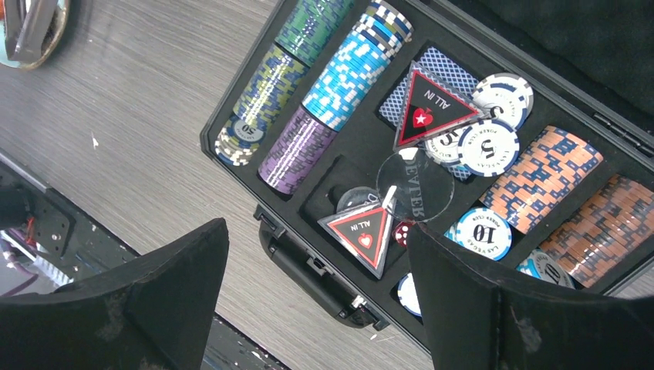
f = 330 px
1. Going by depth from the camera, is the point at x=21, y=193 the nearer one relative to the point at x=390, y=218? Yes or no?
No.
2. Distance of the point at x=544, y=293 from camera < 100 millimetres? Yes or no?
Yes.
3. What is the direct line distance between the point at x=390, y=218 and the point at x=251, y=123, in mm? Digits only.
143
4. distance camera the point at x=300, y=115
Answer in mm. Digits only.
266
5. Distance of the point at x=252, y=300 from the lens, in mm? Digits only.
388
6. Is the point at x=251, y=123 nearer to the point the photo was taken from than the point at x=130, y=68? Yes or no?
Yes.
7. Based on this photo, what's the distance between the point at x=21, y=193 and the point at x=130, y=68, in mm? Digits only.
265
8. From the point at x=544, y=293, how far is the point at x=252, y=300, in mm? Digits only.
359
